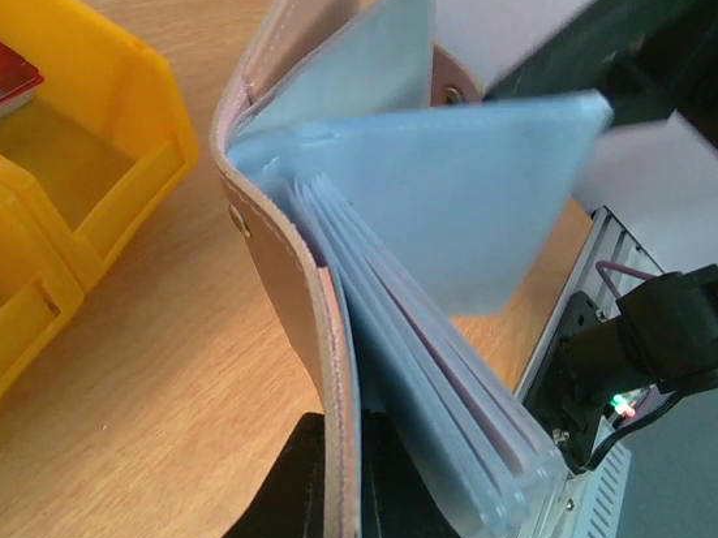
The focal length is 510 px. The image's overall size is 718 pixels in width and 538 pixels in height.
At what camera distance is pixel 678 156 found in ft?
2.055

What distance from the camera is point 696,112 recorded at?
0.149 metres

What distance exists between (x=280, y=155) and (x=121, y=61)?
21.9 centimetres

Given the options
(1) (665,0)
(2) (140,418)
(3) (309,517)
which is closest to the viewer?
(3) (309,517)

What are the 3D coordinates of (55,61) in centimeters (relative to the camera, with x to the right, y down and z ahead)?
(-17.4, -11.9, 28.2)

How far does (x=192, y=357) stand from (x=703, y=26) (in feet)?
0.873

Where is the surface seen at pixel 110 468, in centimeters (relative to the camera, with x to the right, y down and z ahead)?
(-12.0, 9.6, 24.1)

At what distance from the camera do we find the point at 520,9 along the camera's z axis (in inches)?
24.46

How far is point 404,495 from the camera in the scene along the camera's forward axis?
0.065 m

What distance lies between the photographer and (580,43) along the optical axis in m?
0.105

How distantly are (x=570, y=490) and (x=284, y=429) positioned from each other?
0.247 m

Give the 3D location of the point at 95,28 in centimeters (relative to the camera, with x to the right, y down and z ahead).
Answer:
(-14.0, -12.8, 26.2)

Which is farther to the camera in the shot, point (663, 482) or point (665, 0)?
point (663, 482)

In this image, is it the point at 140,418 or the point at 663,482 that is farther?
the point at 663,482

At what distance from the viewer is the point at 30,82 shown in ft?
0.911

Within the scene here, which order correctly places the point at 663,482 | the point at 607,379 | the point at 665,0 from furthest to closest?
the point at 663,482, the point at 607,379, the point at 665,0

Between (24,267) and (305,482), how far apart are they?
0.205 m

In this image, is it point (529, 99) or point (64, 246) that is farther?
point (64, 246)

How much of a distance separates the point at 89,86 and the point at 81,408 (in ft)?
0.599

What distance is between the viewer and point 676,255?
692mm

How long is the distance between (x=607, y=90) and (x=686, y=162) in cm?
59.6

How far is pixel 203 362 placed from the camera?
29.1 cm

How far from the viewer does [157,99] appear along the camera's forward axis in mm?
284
